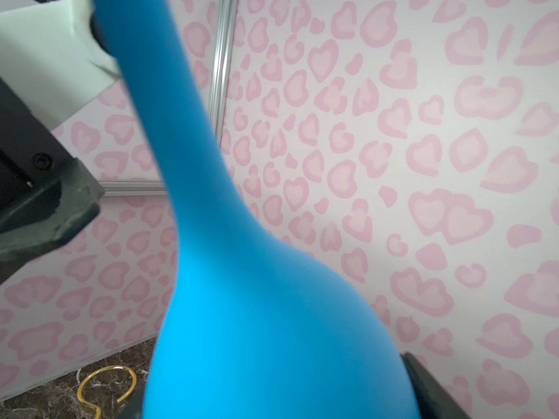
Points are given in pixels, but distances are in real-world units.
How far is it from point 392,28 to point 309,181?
29.9 centimetres

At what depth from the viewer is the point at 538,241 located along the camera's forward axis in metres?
0.356

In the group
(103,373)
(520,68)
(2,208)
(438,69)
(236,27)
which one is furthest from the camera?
(236,27)

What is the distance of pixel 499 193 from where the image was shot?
38.3 centimetres

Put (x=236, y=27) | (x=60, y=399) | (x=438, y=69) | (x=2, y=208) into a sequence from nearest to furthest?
(x=2, y=208), (x=438, y=69), (x=60, y=399), (x=236, y=27)

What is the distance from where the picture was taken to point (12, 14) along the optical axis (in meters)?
0.127

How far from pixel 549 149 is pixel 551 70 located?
3.75 inches

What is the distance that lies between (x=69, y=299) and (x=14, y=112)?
676 mm

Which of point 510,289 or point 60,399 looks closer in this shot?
point 510,289

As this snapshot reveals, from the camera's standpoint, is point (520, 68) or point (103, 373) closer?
point (520, 68)

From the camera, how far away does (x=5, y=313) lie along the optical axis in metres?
0.562

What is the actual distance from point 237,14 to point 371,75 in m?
0.419

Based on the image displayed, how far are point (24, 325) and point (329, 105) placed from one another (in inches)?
30.62

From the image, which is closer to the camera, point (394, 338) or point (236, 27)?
point (394, 338)

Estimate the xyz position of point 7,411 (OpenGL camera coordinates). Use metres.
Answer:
(-0.512, -0.357, -0.518)

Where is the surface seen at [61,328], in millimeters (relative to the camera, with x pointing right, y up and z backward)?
(-507, -261, -641)

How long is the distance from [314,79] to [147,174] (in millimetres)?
454

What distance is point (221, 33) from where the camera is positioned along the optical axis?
2.316 feet

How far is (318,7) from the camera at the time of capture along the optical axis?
1.844 feet

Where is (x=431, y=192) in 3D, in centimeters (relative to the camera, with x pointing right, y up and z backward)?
(25.4, 2.5, -44.1)

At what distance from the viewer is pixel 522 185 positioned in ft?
1.201

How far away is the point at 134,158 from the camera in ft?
2.151

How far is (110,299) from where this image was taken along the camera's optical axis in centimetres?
70.5
